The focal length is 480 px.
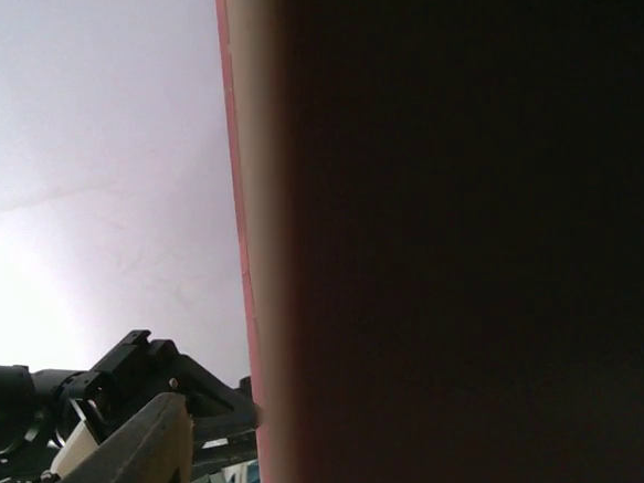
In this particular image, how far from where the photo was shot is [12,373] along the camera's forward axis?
0.970 feet

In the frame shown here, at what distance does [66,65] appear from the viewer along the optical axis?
742 mm

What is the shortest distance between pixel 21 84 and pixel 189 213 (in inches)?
13.51

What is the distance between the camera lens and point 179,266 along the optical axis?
0.87 m

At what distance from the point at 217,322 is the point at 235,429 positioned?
26.49 inches

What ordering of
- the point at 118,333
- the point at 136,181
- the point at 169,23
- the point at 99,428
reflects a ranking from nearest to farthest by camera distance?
the point at 99,428
the point at 169,23
the point at 136,181
the point at 118,333

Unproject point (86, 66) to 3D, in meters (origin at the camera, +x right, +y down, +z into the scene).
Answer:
(-0.387, -0.287, 0.748)

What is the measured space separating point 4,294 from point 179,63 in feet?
1.70

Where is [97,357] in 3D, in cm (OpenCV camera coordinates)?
(-43.6, 22.5, 88.1)

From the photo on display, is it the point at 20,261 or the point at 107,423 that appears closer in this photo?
the point at 107,423

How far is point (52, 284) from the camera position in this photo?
2.711 feet

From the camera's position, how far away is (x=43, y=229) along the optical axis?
0.80m

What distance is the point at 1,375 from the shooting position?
28.7 cm

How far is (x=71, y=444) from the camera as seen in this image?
10.79 inches

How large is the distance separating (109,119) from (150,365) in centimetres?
61.3

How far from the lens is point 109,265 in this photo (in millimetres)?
842

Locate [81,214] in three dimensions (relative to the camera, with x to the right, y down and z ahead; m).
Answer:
(-0.429, -0.047, 0.808)

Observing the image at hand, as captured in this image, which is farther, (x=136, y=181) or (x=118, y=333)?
(x=118, y=333)

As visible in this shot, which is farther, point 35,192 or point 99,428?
point 35,192

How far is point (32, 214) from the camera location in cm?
78.9

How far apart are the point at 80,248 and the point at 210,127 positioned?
322mm

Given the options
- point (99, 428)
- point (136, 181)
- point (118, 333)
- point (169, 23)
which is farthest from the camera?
point (118, 333)

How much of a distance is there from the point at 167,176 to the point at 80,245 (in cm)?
20.5
